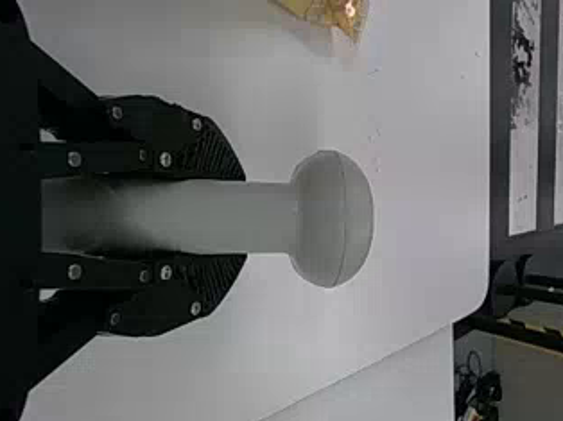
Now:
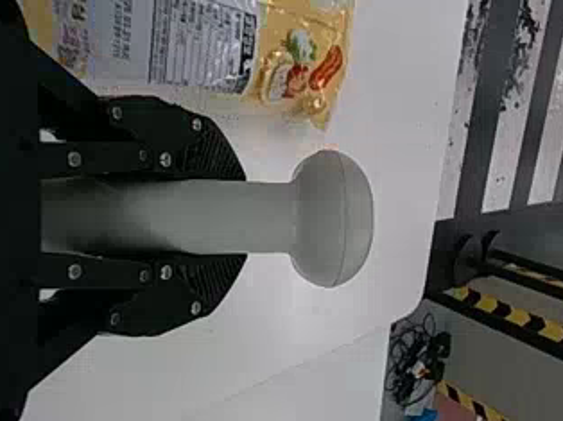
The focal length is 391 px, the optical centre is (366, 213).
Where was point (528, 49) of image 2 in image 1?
[527, 67]
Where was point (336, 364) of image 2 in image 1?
[399, 381]
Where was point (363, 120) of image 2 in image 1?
[399, 52]
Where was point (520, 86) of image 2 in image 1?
[526, 103]
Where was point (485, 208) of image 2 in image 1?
[512, 231]
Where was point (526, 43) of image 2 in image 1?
[524, 62]
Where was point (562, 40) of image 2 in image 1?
[557, 57]
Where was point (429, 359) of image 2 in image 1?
[480, 403]
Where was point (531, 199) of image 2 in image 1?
[557, 219]
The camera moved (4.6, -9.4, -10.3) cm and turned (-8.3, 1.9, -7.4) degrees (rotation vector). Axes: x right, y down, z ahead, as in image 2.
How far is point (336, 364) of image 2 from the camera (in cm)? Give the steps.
In image 1: (399, 381)
Lens distortion: small
Corrected for the turn = (399, 381) rotated by (8.3, -1.9, 7.4) degrees = (367, 319)
Disparity in y = 319 − 364 = -45 px
Pixels from centre = 319 − 213 = 106 px
Depth = (focal length × move down − pixels from centre × move ahead) / disparity = (391 × (-9.4) − 106 × (-10.3)) / (-45) = (-3675.4 − (-1091.8)) / (-45) = -2583.6 / (-45) = 57.4 cm
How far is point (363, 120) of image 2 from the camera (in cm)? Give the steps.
In image 1: (399, 52)
Lens distortion: small
Corrected for the turn = (399, 52) rotated by (8.3, -1.9, 7.4) degrees = (414, -13)
Disparity in y = -13 − 120 = -133 px
Pixels from centre = -13 − 213 = -226 px
Depth = (focal length × move down − pixels from centre × move ahead) / disparity = (391 × (-9.4) − (-226) × (-10.3)) / (-133) = (-3675.4 − 2327.8) / (-133) = -6003.2 / (-133) = 45.1 cm
